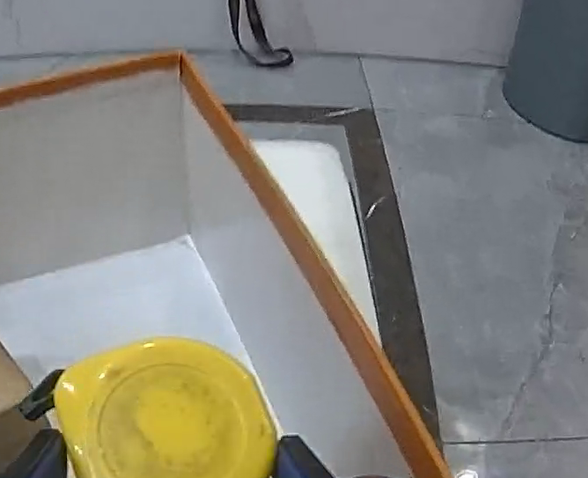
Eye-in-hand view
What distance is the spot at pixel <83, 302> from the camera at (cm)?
31.5 centimetres
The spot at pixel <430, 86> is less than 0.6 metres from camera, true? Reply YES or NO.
NO
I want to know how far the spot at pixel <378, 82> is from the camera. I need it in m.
1.252 metres
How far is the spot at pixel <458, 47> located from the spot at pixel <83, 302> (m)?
1.172 metres
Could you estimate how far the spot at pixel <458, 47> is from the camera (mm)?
1309 millimetres
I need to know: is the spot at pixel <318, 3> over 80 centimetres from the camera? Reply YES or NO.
YES
